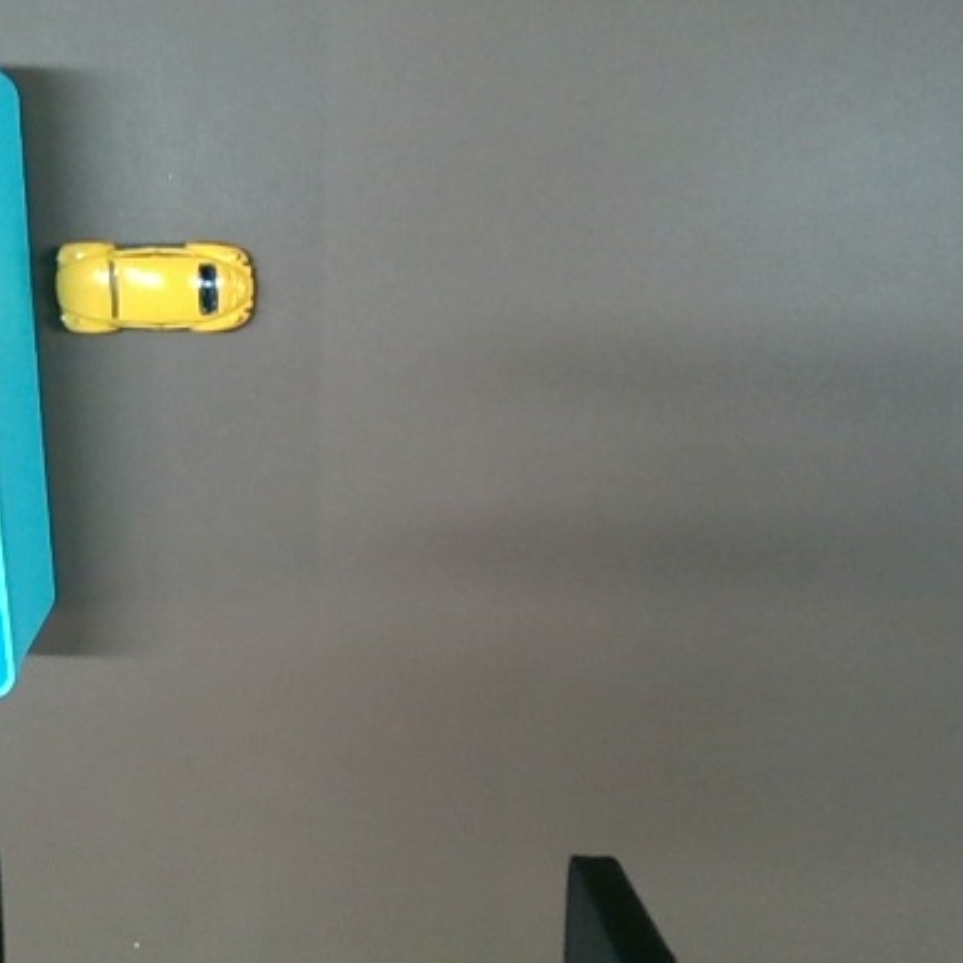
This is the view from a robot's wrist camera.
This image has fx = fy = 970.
Prompt: How far should you strafe to line up with the open turquoise plastic bin @ x=18, y=388?
Options: 16 centimetres to the right | 16 centimetres to the left
Response: 16 centimetres to the left

Prompt: Along the gripper's pointing direction, how far is the fingertip plane from the open turquoise plastic bin @ x=18, y=388?
Options: 35 centimetres | 74 centimetres | 155 centimetres
Response: 35 centimetres

